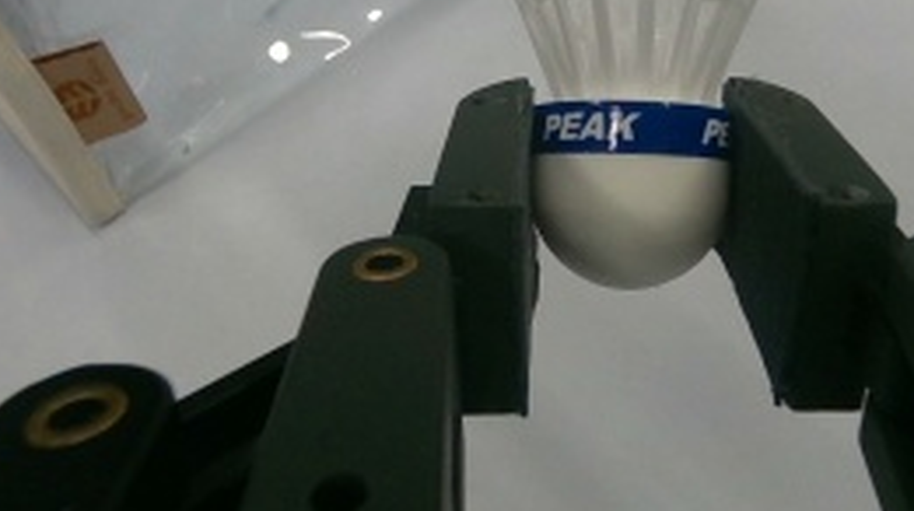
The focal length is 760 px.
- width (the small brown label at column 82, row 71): 18 millimetres
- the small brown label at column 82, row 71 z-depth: 203 millimetres
